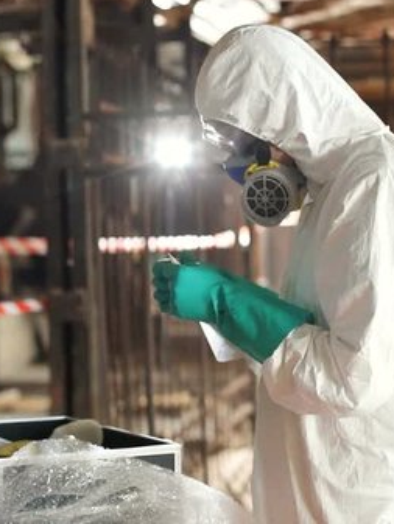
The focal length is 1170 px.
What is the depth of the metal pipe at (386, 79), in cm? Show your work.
Opposite edges: (385, 31), (389, 125)
True span ≈ 33.6 cm
Span in pixels = √((389 - 385)² + (125 - 31)²) = 94 px
Depth = focal length · true span / span in pixels = 1170 · 33.6 / 94 = 418.2 cm
